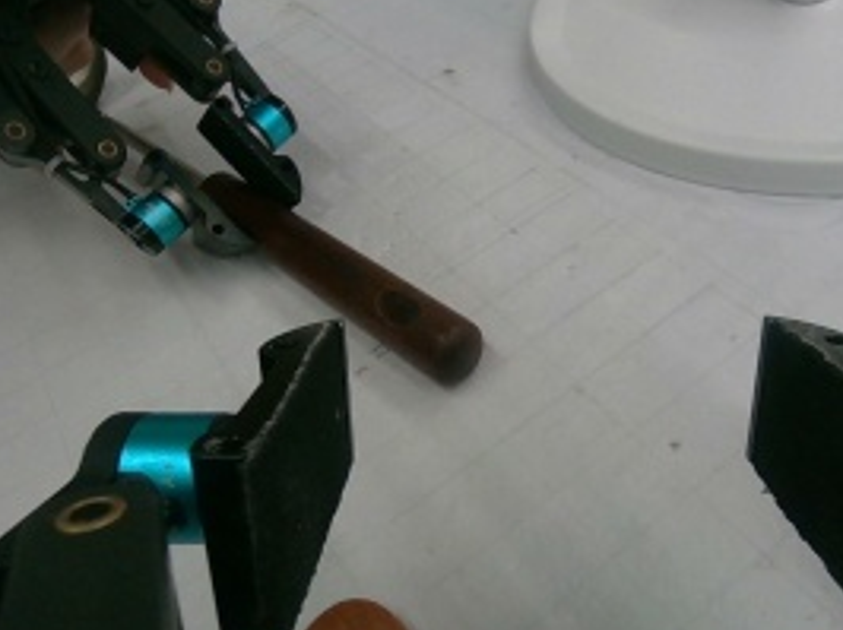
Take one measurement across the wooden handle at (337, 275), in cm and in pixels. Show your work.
Actual span: about 1.7 cm
Opposite edges: (324, 298), (354, 250)
Apparent span = sqrt((354 - 324)^2 + (298 - 250)^2) = 57 px
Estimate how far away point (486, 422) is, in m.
0.17
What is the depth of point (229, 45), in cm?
22.4
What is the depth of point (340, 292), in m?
0.20
